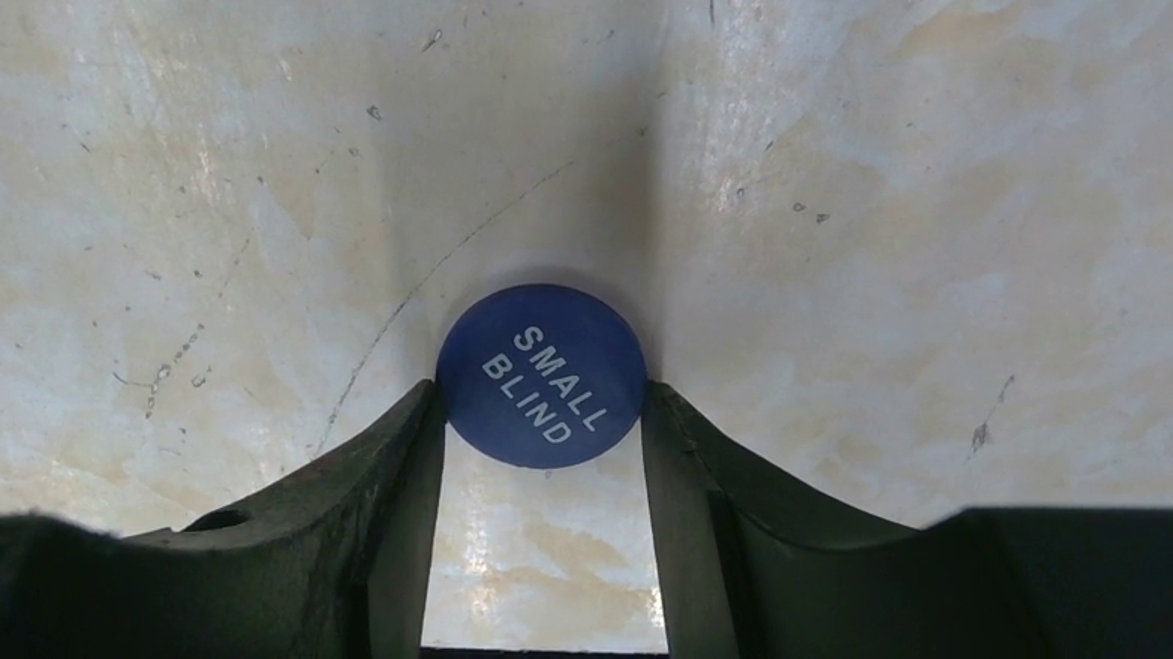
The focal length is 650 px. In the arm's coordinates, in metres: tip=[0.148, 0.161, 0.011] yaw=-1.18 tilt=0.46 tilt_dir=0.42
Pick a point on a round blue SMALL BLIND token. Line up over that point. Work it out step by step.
Round blue SMALL BLIND token: pixel (538, 370)
Spot straight below the gripper: (551, 393)
Gap right in the image ≈ -0.003 m
Gap up in the image ≈ 0.009 m
Image right, in the arm's axes = (cos(yaw), sin(yaw)) = (cos(-1.18), sin(-1.18)) = (0.381, -0.925)
Image up, in the arm's axes = (-sin(yaw), cos(yaw)) = (0.925, 0.381)
Move = gap right × image right + gap up × image up = -0.003 × (0.381, -0.925) + 0.009 × (0.925, 0.381) = (0.007, 0.006) m
New position = tip + move = (0.148, 0.161) + (0.007, 0.006) = (0.155, 0.167) m
Length of the move = √(0.007² + 0.006²) = 0.009 m
Lined up before the move (within 0.02 m)? 0.009 < 0.02, so yes
